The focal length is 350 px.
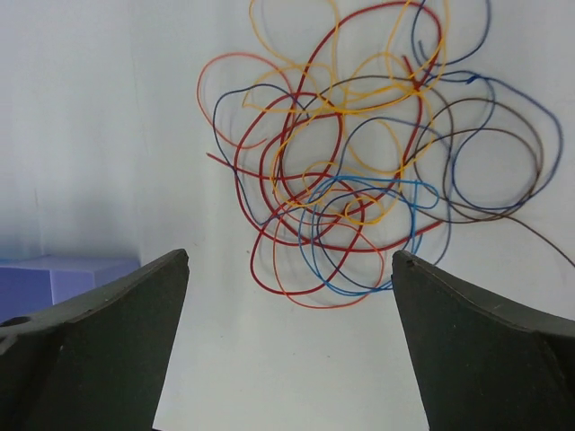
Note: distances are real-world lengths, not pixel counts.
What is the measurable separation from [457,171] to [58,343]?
0.335m

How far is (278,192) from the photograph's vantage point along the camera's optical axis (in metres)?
0.381

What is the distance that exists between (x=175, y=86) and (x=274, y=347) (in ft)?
1.067

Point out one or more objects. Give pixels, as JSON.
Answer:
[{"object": "cables", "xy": [359, 193]}]

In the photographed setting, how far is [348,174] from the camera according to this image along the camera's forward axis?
1.174 ft

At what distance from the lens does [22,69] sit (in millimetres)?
483

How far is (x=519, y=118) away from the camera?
12.12 inches

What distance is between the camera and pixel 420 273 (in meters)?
0.116

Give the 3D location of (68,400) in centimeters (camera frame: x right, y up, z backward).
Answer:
(-4.6, -3.7, -7.1)

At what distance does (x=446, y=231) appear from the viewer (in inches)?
13.16

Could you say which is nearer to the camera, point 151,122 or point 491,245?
point 491,245

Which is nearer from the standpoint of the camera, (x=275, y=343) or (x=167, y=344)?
(x=167, y=344)

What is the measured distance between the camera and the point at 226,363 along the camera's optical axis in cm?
42.3

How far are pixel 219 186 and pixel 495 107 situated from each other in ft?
0.947

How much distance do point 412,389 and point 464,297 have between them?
0.318m

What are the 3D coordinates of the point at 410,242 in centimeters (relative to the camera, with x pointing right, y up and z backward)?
(11.7, -2.5, -34.7)

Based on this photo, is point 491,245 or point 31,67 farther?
point 31,67

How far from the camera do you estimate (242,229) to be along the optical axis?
0.400 meters
